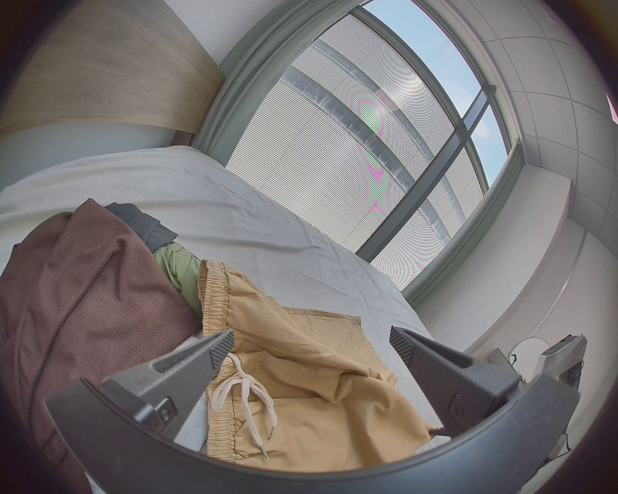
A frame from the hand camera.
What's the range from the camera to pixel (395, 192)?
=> About 131.5 centimetres from the camera.
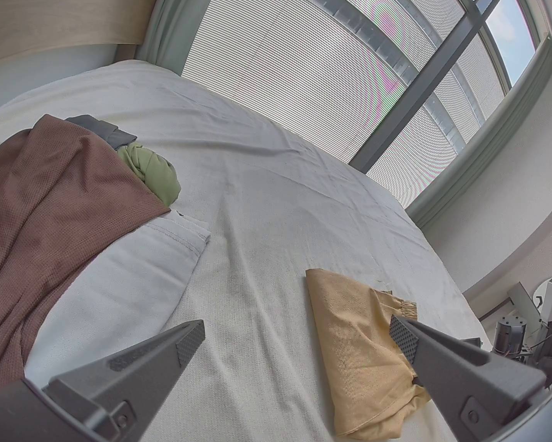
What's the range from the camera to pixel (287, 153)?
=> About 74.6 centimetres from the camera.
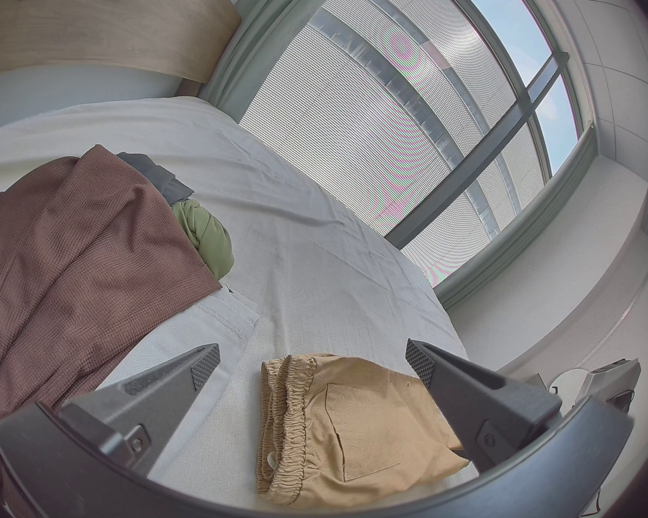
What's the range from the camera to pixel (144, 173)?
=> About 19.2 centimetres from the camera.
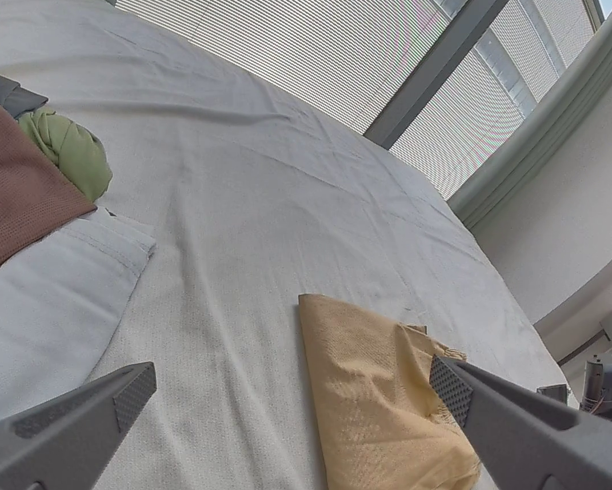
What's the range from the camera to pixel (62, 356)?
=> About 15.5 centimetres from the camera.
